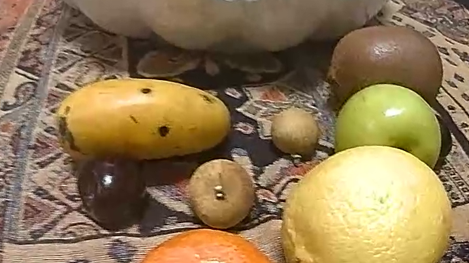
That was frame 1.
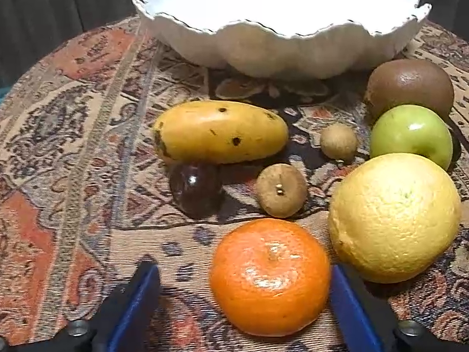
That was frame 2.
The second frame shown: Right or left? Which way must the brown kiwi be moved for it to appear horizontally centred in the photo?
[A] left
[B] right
[A] left
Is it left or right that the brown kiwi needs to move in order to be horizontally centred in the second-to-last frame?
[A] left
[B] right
[A] left
